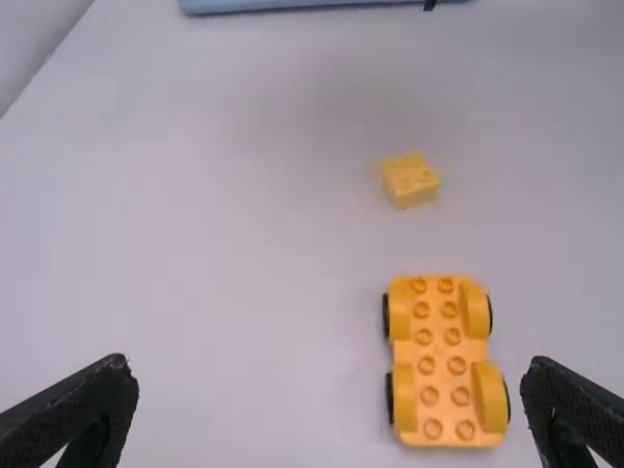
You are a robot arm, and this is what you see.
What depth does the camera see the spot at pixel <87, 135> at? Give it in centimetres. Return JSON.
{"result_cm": 40.4}
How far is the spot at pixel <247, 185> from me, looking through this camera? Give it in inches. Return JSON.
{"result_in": 13.3}
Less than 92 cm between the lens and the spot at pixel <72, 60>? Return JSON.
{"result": true}
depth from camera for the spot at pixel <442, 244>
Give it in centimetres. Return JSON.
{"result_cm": 28.3}
